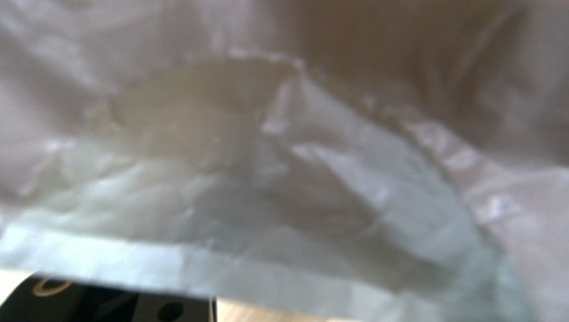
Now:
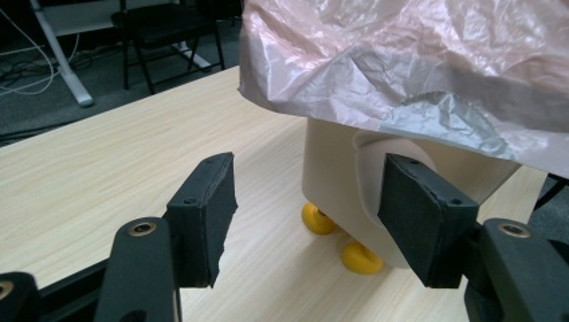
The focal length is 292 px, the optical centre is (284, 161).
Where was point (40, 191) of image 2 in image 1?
out of view
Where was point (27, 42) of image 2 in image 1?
out of view
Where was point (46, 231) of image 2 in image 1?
out of view
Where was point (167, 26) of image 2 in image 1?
out of view
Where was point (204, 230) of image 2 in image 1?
on the gripper
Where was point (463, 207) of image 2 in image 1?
on the gripper
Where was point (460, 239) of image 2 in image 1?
on the gripper
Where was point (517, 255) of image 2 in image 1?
on the gripper
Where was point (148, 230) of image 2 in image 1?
on the gripper
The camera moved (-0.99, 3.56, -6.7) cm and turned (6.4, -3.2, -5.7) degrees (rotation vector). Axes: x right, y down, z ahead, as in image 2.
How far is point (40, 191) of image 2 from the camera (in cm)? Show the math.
Same point in image 1: out of view, so can't triangulate
Depth by eye ≈ 37.4 cm
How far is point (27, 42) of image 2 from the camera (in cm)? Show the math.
Same point in image 1: out of view, so can't triangulate
Depth by eye ≈ 175.1 cm
